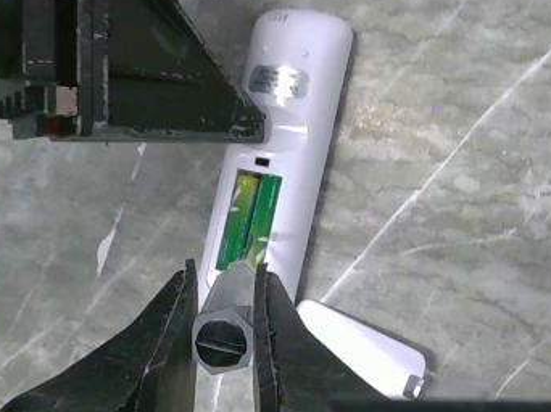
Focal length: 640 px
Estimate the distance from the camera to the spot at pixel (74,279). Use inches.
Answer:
12.8
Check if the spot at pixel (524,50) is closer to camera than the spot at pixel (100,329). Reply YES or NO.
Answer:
YES
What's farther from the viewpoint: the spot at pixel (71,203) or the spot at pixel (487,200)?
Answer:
spot at pixel (71,203)
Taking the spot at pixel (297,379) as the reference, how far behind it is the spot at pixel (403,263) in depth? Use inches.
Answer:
7.2
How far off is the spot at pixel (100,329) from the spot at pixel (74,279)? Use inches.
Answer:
1.2
